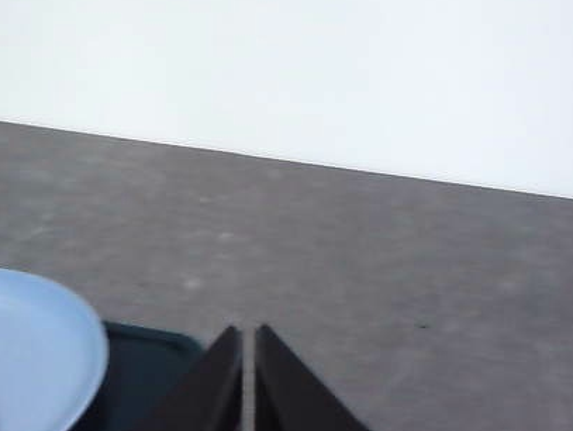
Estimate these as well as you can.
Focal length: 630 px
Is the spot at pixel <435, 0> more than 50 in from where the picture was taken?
no
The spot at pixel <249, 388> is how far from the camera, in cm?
The camera sees the spot at pixel <249, 388> at a depth of 42.2 cm.
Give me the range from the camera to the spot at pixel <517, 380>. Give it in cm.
Measured from the camera, the spot at pixel <517, 380> is 48.4 cm away.
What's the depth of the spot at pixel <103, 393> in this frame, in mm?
In this image, the depth of the spot at pixel <103, 393> is roughly 406 mm.
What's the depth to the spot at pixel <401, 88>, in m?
The spot at pixel <401, 88> appears at a camera distance of 0.732 m.
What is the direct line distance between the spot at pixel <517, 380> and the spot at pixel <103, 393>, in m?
The spot at pixel <103, 393> lies at a distance from the spot at pixel <517, 380> of about 0.295 m.
